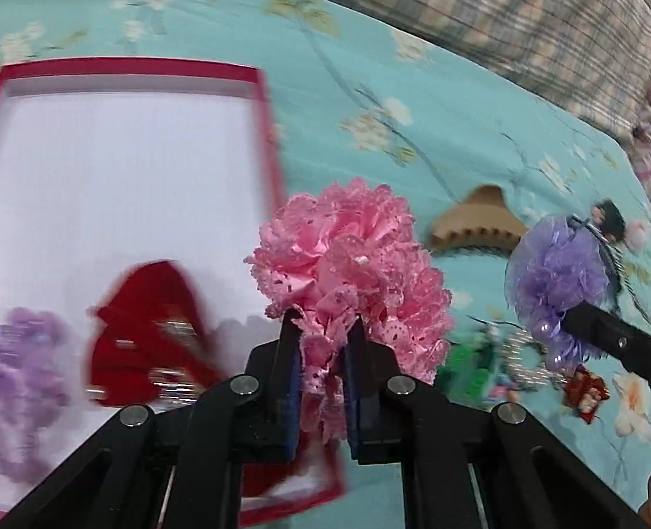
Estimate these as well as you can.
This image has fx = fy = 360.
Query: Report the point-to-point distance between the purple organza scrunchie @ (559,283) and the red-rimmed white box @ (121,189). [centimetres] Number only.
Result: 25.4
Query: Farther one, the red-rimmed white box @ (121,189) or the red bow @ (144,348)?
Result: red-rimmed white box
Query: How far back from the lens is the purple organza scrunchie @ (559,283) (centimetres)? Number only.
Result: 15.8
Query: depth check: pixel (286,52) vs pixel (326,265), which is farther
Result: pixel (286,52)
